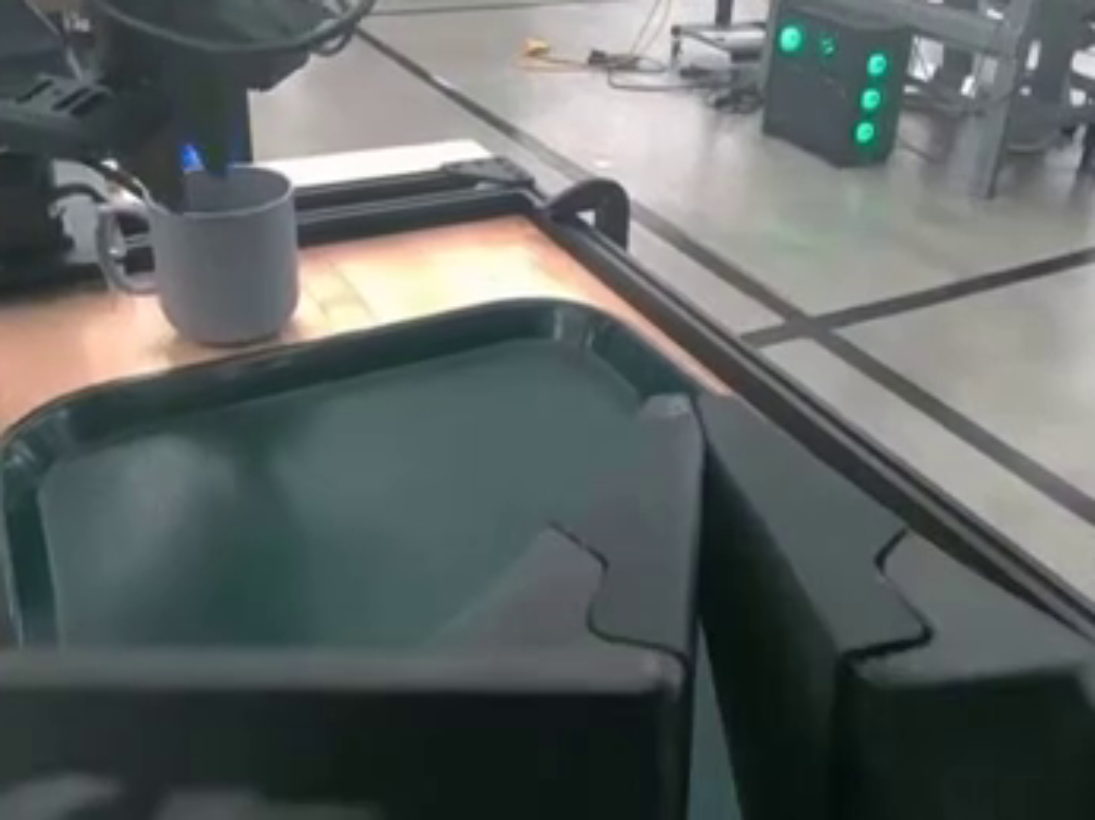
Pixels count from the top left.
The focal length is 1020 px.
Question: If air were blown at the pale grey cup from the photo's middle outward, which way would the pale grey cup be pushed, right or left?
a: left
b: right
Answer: a

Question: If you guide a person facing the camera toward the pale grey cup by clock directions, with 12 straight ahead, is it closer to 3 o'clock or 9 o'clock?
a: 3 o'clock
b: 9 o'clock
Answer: a

